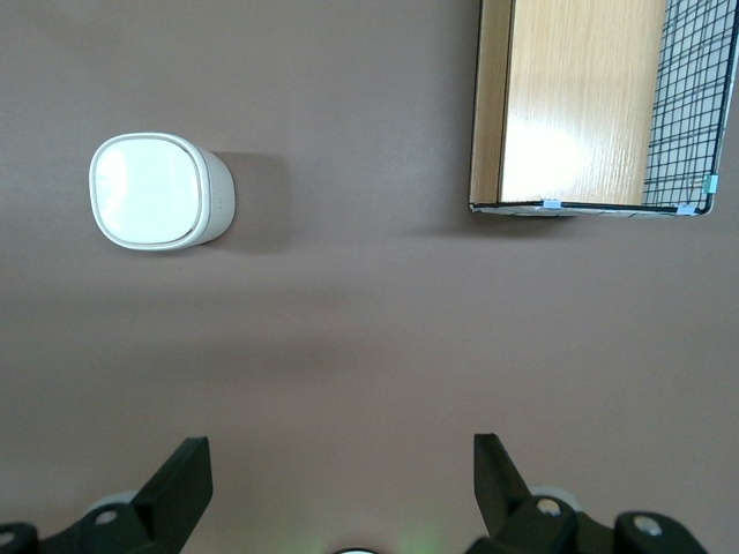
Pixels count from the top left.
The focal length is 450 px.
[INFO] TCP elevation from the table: 19.4 inches
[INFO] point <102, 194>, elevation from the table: 5.3 inches
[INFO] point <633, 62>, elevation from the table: 6.1 inches
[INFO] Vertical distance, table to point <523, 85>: 6.2 inches
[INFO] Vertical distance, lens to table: 25.2 inches
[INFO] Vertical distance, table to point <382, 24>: 0.0 inches
